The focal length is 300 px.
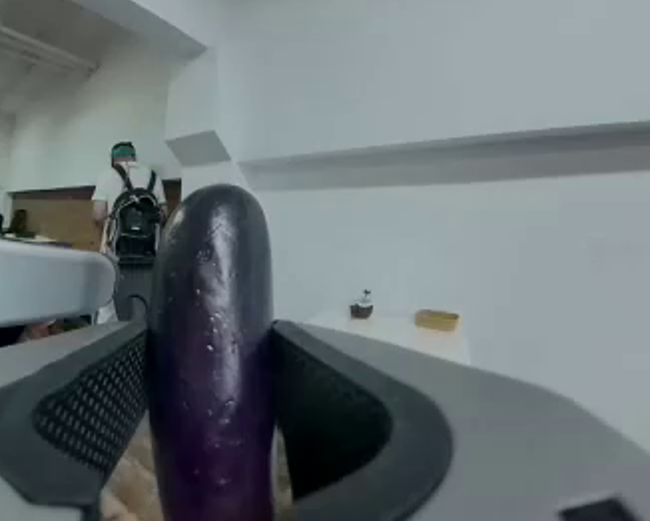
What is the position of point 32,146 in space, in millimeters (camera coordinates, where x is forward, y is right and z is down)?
(3036, -4593, -1594)

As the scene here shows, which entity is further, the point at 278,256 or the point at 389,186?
the point at 278,256

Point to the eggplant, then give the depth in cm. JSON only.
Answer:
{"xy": [214, 264], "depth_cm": 9.9}

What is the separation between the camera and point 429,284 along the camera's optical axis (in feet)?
4.84

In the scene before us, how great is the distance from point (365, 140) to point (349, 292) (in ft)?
2.43

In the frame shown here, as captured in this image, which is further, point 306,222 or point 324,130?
point 306,222

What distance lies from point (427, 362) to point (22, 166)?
20.139 feet

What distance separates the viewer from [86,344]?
0.07 m

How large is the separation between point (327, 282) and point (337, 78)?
1.04 m

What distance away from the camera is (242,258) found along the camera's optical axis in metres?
0.10

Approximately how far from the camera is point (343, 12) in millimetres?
1303

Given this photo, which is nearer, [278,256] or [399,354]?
[399,354]

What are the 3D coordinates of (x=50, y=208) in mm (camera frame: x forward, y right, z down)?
(2960, -3694, -501)

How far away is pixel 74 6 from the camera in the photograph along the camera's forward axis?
1516 mm

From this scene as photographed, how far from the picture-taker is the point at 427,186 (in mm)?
1438

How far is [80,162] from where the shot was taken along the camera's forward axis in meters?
2.41

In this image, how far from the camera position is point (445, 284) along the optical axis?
57.12 inches

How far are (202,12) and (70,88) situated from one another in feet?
9.71
